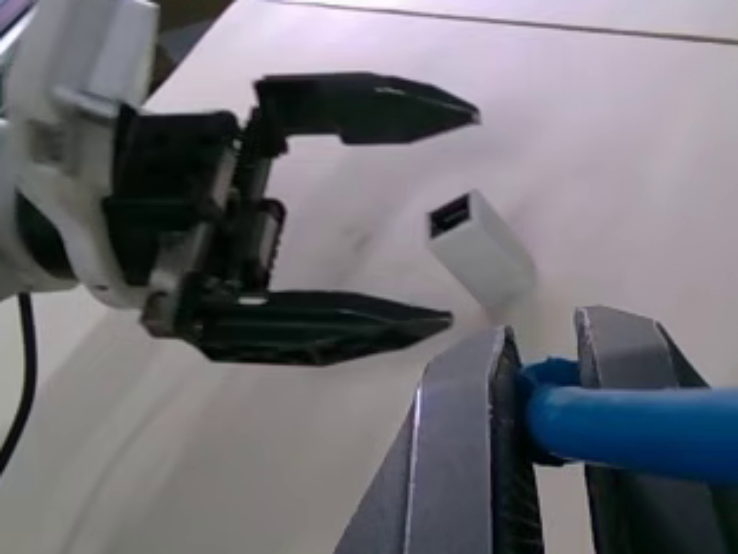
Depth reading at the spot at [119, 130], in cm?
Around 28.3 cm.
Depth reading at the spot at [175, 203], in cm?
Around 29.2 cm.
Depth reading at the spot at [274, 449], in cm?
Around 33.9 cm.
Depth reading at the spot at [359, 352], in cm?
Around 29.9 cm.
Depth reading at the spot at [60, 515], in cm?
Around 39.7 cm.
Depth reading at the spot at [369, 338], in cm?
Around 29.4 cm.
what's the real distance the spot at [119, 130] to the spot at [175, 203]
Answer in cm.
Around 2.7 cm.
